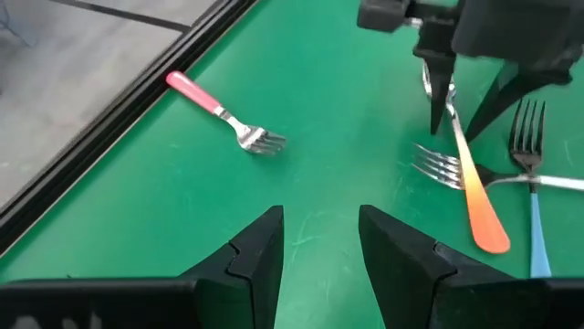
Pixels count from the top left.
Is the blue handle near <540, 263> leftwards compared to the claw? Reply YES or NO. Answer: NO
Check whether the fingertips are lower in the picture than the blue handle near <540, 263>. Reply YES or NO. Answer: NO
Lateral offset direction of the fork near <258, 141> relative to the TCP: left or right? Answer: left
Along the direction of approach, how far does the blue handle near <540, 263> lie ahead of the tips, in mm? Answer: 59
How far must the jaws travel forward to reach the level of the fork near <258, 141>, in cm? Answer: 16.3
